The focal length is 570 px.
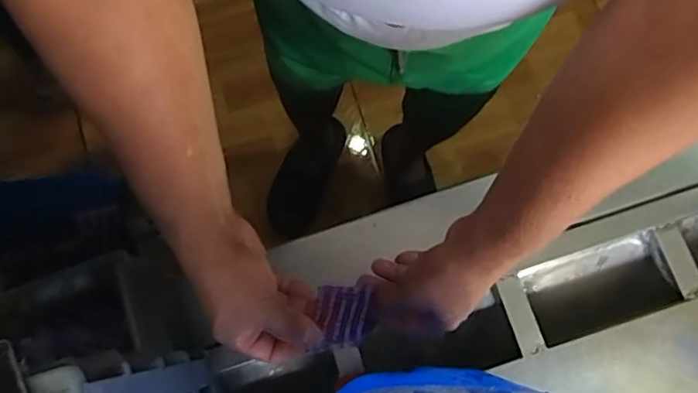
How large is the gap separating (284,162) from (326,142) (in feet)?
0.332

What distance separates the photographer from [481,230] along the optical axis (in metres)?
0.397

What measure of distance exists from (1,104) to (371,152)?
2.549 ft

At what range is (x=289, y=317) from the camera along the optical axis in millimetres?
411

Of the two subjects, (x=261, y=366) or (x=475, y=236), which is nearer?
(x=475, y=236)

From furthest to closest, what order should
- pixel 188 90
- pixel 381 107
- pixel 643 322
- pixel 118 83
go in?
pixel 381 107 > pixel 643 322 > pixel 188 90 > pixel 118 83

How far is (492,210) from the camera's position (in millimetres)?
394

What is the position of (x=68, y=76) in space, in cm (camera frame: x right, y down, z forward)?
(-15.1, -6.5, 30.4)

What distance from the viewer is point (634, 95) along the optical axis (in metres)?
0.304

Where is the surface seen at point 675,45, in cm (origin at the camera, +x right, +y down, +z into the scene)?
(16.5, -7.6, 28.6)

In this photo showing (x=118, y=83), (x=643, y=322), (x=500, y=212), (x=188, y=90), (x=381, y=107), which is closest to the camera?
(x=118, y=83)

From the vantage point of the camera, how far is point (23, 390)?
0.998 feet

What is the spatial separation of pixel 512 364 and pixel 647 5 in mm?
361

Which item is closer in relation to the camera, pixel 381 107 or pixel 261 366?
pixel 261 366

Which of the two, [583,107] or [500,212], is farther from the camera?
[500,212]

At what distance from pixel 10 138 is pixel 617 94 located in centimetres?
122.9

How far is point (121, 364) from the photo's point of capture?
0.368m

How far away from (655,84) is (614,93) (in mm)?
21

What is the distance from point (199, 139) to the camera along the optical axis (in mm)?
366

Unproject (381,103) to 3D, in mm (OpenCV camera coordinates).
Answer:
(66, -193, 1172)

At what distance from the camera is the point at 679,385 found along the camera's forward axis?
53.8 centimetres

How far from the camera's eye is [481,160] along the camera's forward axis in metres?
1.168

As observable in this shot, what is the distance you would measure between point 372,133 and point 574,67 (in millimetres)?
830
